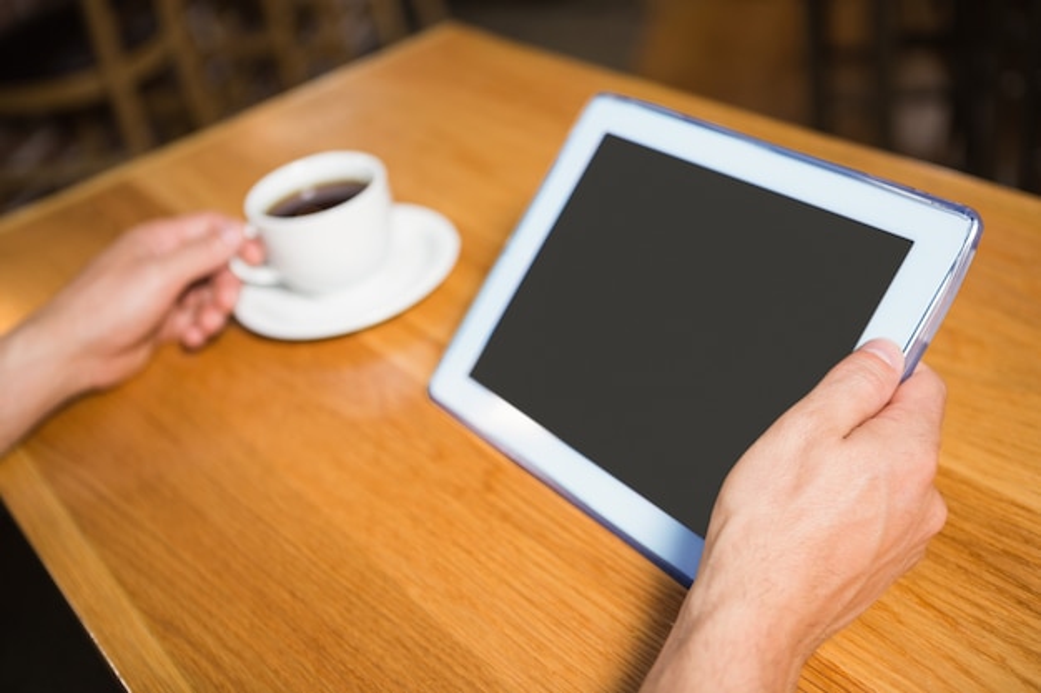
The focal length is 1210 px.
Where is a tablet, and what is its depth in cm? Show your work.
Position in the image: (684, 309)
Edges: (469, 424), (928, 195)
Size in the image = √((928 − 469)² + (424 − 195)²) = 513 px
Real size ≈ 24.2 cm
Distance from the camera = focal length × real size ÷ size in the image = 1210 × 24.2 ÷ 513 = 57.1 cm
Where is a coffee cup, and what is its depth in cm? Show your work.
Position in the image: (320, 221)
Edges: (245, 281), (384, 170)
Size in the image = √((384 − 245)² + (281 − 170)²) = 178 px
Real size ≈ 10.4 cm
Distance from the camera = focal length × real size ÷ size in the image = 1210 × 10.4 ÷ 178 = 70.7 cm
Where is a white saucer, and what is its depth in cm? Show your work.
Position in the image: (366, 298)
Edges: (253, 331), (458, 240)
Size in the image = √((458 − 253)² + (331 − 240)²) = 224 px
Real size ≈ 13.3 cm
Distance from the camera = focal length × real size ÷ size in the image = 1210 × 13.3 ÷ 224 = 71.8 cm
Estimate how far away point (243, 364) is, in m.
0.701
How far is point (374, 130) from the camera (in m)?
0.913
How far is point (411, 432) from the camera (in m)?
0.638
